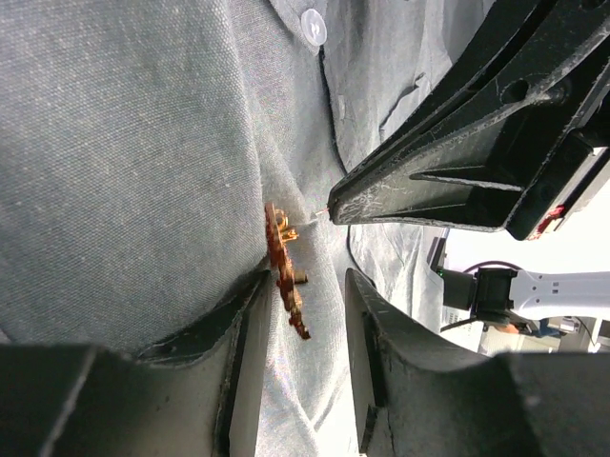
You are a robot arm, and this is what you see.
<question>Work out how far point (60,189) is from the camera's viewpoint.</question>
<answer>Depth: 2.7 inches.</answer>
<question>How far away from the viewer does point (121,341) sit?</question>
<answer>It's 3.2 inches away.</answer>
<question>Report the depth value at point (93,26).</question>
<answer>I'd say 2.6 inches.</answer>
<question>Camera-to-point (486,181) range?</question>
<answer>6.0 inches.</answer>
